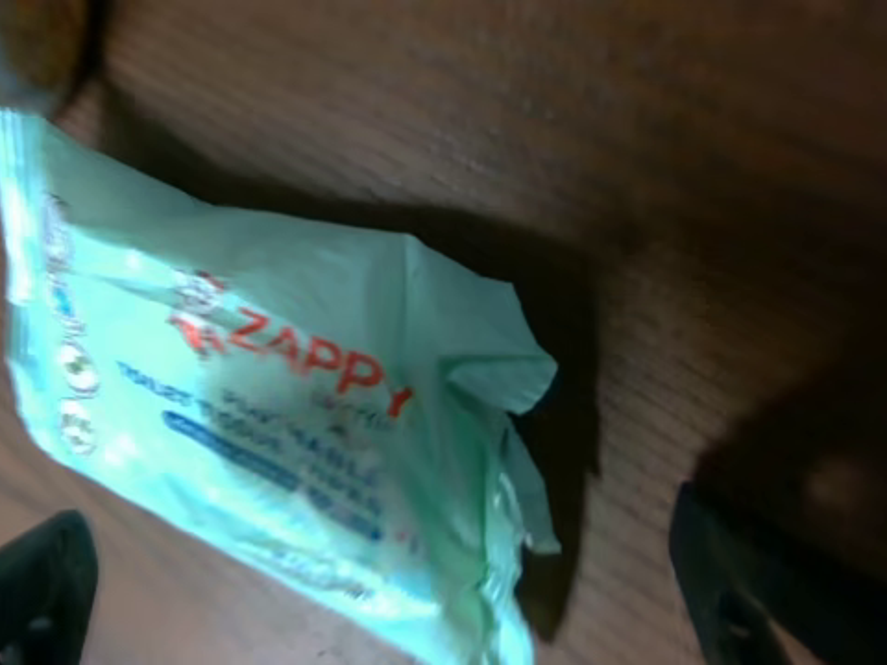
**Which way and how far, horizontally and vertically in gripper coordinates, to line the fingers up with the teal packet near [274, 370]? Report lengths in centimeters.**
Left by 1.4 centimeters / up by 2.6 centimeters.

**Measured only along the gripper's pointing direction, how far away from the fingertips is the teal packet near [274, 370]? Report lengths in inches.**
Approx. 0.4 inches.

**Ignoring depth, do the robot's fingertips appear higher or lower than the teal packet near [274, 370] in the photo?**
Lower.

